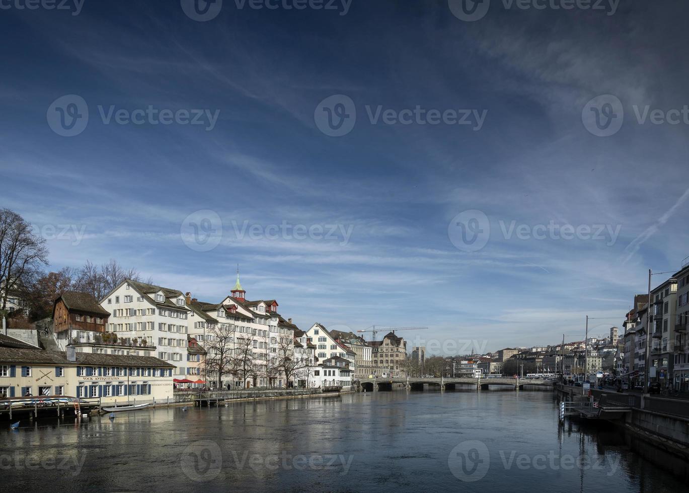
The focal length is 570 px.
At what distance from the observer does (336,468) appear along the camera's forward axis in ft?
114

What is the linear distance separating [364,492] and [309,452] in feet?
39.1

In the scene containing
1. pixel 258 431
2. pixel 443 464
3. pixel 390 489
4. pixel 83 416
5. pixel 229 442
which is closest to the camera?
pixel 390 489

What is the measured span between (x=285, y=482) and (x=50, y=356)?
1799 inches

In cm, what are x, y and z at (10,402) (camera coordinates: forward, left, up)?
(5456, 3186, -1487)

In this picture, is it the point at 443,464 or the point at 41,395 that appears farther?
the point at 41,395

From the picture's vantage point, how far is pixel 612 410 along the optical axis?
5197 centimetres

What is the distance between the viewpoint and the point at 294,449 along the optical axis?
41312 mm

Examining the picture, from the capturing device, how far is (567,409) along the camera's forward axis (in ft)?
230

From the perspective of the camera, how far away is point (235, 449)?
133ft

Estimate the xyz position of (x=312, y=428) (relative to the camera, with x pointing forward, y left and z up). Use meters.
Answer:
(55.28, 3.07, -17.60)

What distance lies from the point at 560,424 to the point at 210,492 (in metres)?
42.4

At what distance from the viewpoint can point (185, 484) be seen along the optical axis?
29.7 metres

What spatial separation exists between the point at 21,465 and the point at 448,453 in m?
27.5

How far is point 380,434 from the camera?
51344 mm

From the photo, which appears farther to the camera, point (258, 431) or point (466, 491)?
point (258, 431)

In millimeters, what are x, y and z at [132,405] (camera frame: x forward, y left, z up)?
(70875, 26282, -19696)

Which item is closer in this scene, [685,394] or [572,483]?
[572,483]

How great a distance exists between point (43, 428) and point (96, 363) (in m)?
18.8

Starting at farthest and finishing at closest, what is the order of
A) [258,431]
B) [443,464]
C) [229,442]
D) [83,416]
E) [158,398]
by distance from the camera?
[158,398]
[83,416]
[258,431]
[229,442]
[443,464]

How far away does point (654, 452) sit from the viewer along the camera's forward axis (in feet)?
132

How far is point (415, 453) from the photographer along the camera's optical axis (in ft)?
134

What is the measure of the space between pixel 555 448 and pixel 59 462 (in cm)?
3502
